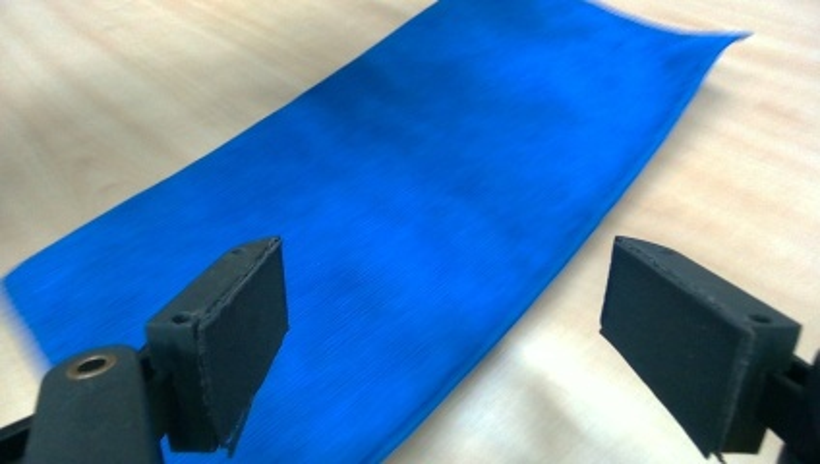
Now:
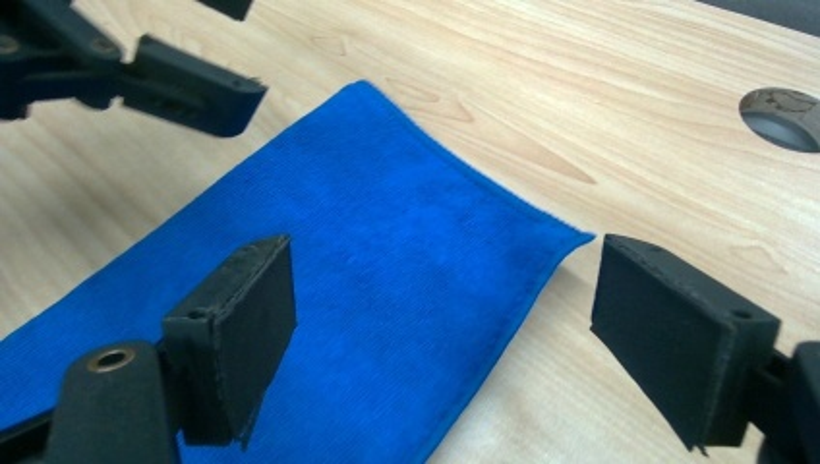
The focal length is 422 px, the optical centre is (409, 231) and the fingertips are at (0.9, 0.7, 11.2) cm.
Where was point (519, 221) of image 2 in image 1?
[656, 43]
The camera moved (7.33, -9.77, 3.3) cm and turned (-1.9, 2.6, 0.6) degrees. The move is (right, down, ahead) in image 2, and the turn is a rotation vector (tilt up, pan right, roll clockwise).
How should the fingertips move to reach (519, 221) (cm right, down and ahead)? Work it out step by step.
In image 1: (656, 43)
Lens distortion: small
Without the rotation = (656, 43) rotated by (1.9, -2.6, -0.6) degrees = (632, 28)
Shift in y = 28 - 221 = -193 px
Pixels from centre = 28 - 231 = -203 px
Depth = (focal length * move down - pixels from centre * move ahead) / shift = (422 * (-9.77) - (-203) * 3.3) / (-193) = (-4122.94 - (-669.9)) / (-193) = -3453.04 / (-193) = 17.9 cm
Right of the camera = (x - centre x) * depth / focal length = (519 - 409) * 17.9 / 422 = 4.7 cm
Down from the camera = (y - centre y) * depth / focal length = (221 - 231) * 17.9 / 422 = -0.4 cm
Offset = (right, down, depth) - fingertips = (4.7, -0.4, 17.9) - (0.9, 0.7, 11.2) = (3.8, -1.1, 6.7) cm
Is that point where the fingertips would close? no
